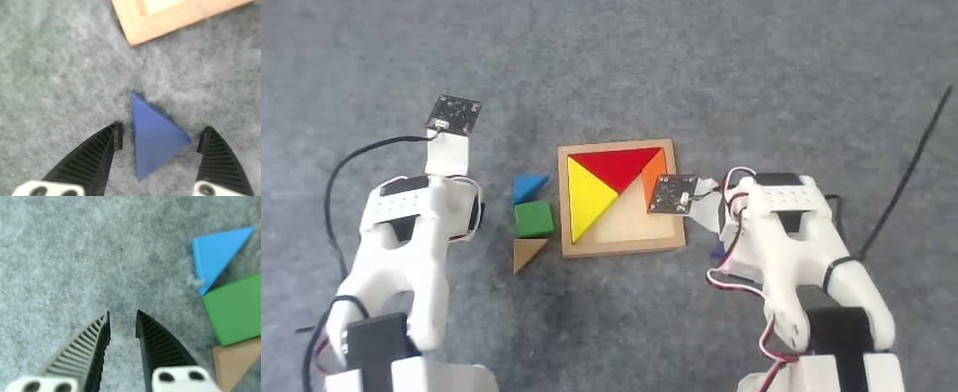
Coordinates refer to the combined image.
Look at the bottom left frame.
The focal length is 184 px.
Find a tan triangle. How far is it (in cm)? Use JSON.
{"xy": [234, 363], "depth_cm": 11.6}
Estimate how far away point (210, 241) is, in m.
0.105
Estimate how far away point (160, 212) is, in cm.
11.5
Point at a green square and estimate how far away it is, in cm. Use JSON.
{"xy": [236, 308], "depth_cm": 11.1}
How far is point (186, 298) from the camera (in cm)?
12.2
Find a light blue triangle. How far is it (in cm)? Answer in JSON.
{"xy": [216, 255], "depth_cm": 10.6}
